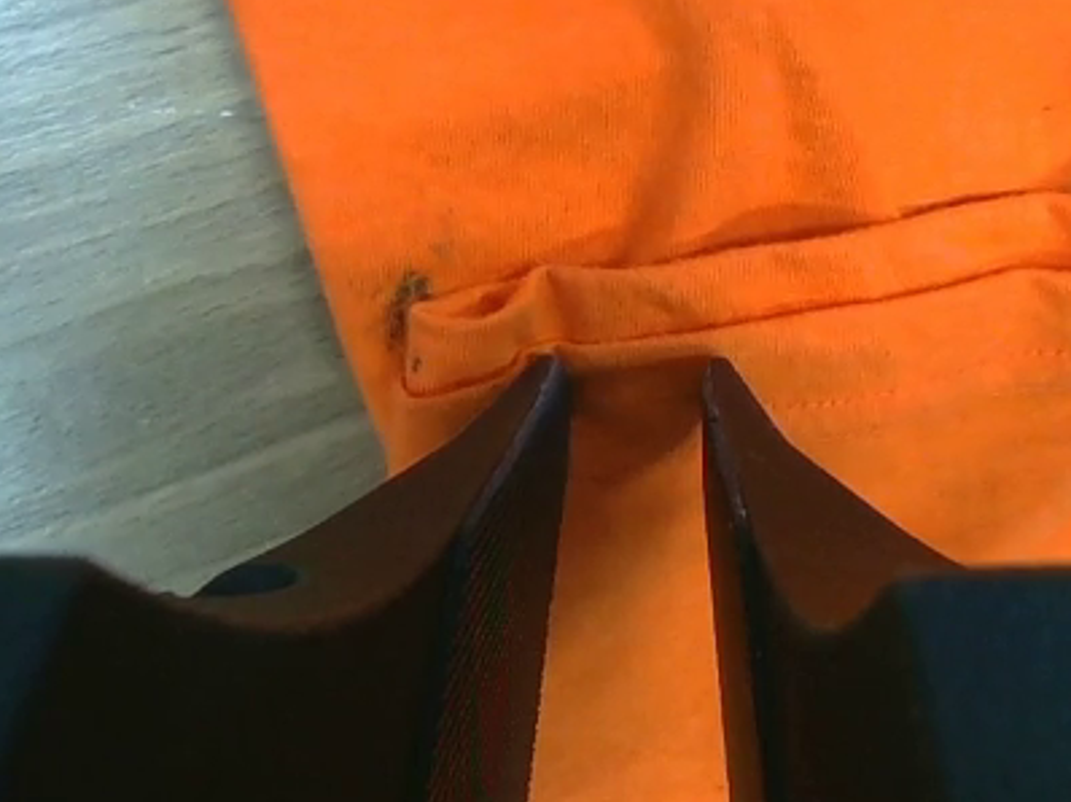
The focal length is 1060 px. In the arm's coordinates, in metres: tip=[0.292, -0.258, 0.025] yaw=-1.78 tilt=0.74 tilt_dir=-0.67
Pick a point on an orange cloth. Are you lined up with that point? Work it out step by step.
Orange cloth: pixel (900, 1)
Going straight down, the gripper lands at: (621, 377)
Error right in the image ≈ 0.045 m
Error up in the image ≈ 0.052 m
Image right, in the arm's axes = (cos(yaw), sin(yaw)) = (cos(-1.78), sin(-1.78)) = (-0.208, -0.978)
Image up, in the arm's axes = (-sin(yaw), cos(yaw)) = (0.978, -0.208)
Move = error right * image right + error up * image up = 0.045 * (-0.208, -0.978) + 0.052 * (0.978, -0.208) = (0.041, -0.055) m
New position = tip + move = (0.292, -0.258) + (0.041, -0.055) = (0.333, -0.313) m
Distance to move = sqrt(0.041^2 + (-0.055)^2) = 0.069 m
Lined up (within 0.02 m)? 0.069 >= 0.02, so no
